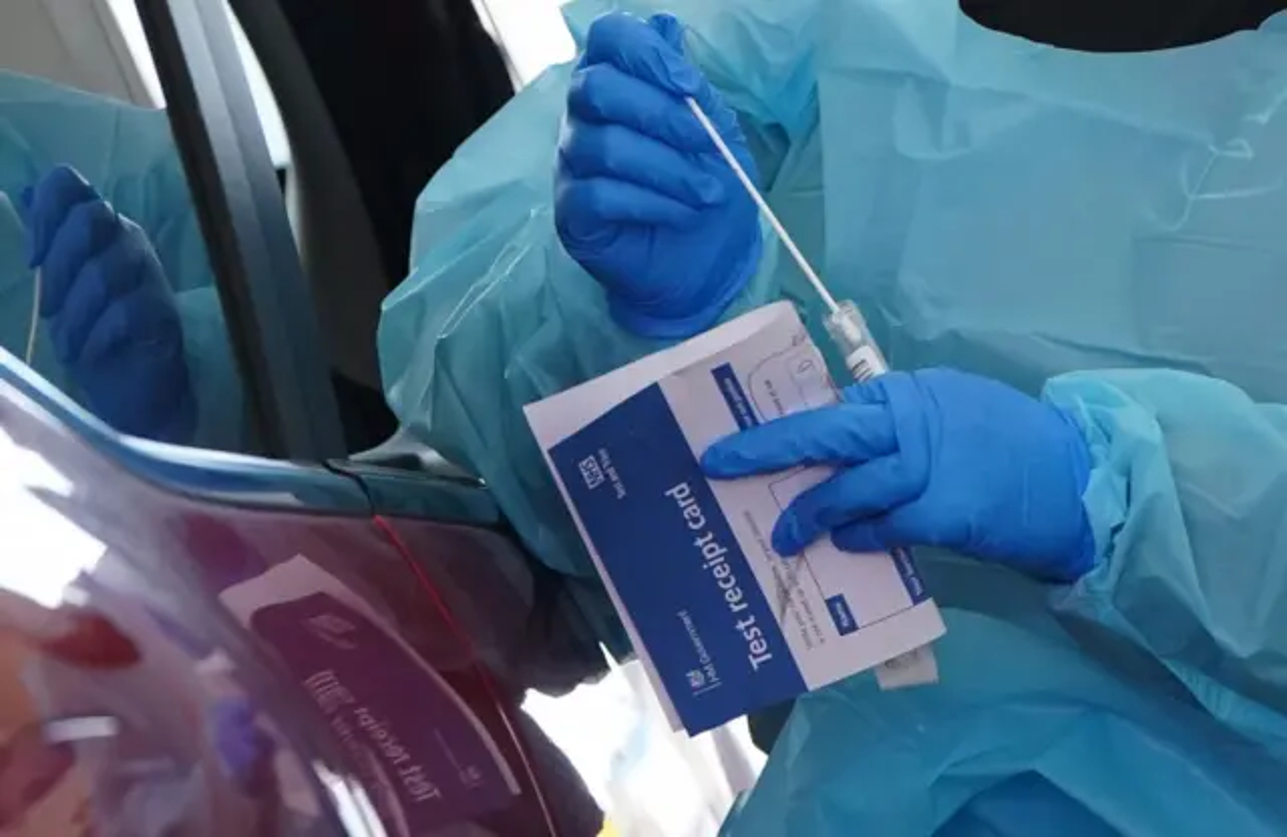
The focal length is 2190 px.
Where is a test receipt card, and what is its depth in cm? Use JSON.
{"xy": [720, 528], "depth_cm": 98.1}
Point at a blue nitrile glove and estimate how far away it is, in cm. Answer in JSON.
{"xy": [932, 473], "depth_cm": 98.0}
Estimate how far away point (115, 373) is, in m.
1.187
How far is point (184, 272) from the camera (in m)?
1.230
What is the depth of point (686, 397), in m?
0.973
